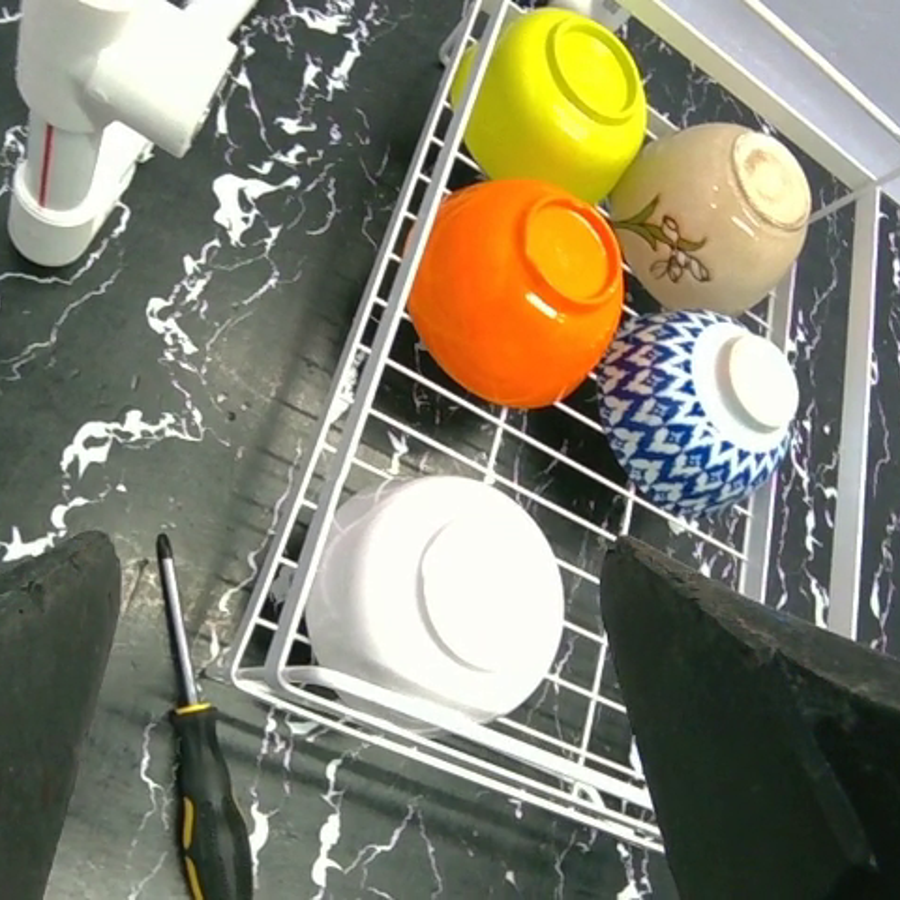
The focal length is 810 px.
[INFO] L/R of the orange bowl seen at (x=514, y=304) w.r.t. gripper: right
[INFO] required lateral move for the blue-and-white bowl seen at (x=696, y=375): right
[INFO] closer_to_gripper the screwdriver or the white bowl seen at (x=435, y=604): white bowl
[INFO] the orange bowl seen at (x=514, y=304) depth along approach from fingertips (m): 0.196
[INFO] the blue-and-white bowl seen at (x=696, y=375) distance along gripper axis (m): 0.202
